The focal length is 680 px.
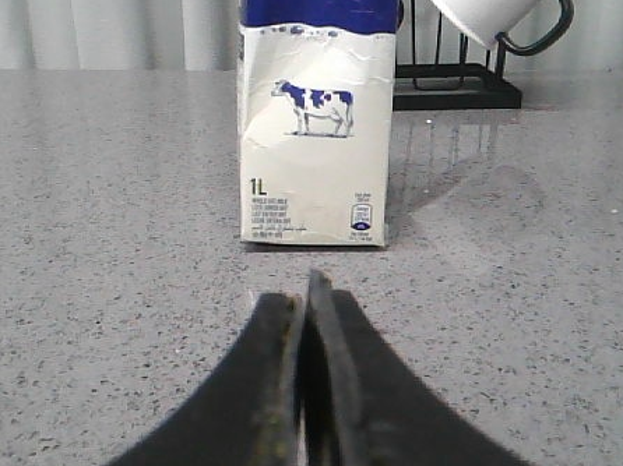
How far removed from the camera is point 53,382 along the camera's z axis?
0.26 meters

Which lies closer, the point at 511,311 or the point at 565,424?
the point at 565,424

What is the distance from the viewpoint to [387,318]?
0.30 m

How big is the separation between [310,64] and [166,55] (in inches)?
19.72

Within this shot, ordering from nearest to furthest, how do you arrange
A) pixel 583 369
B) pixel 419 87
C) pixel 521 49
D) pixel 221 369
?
pixel 221 369
pixel 583 369
pixel 521 49
pixel 419 87

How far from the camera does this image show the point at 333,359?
94 millimetres

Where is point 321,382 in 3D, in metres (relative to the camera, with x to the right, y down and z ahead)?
(0.001, 0.021, 0.100)

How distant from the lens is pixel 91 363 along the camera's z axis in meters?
0.27

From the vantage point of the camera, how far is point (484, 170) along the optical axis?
46.4 centimetres

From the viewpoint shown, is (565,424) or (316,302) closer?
(316,302)

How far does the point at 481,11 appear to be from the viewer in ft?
1.77

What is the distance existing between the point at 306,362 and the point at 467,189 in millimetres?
342

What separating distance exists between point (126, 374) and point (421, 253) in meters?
0.16

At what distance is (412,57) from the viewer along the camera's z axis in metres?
0.73

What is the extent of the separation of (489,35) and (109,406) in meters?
0.44

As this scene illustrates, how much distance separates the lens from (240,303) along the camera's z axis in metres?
0.31

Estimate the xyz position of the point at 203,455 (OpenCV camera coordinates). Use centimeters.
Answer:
(-1.1, 2.2, 6.9)

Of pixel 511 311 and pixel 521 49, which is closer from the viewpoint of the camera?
pixel 511 311

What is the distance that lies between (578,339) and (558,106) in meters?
0.38

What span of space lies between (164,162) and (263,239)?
16.3 cm

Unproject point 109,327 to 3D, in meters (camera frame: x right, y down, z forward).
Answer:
(-0.086, 0.040, 0.295)

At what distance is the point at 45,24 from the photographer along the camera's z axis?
75.1cm

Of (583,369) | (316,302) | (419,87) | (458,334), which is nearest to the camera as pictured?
(316,302)
